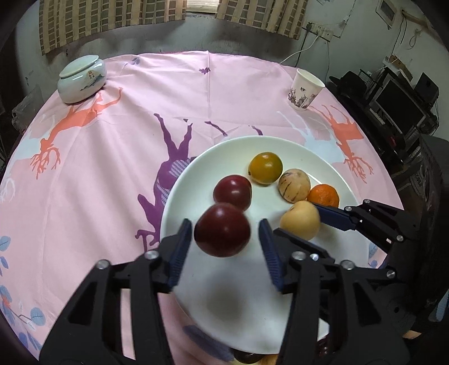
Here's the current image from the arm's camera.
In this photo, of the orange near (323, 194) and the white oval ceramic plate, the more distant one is the orange.
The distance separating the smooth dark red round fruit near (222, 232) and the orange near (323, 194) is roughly 14.6 cm.
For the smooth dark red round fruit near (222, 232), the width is 3.4 cm.
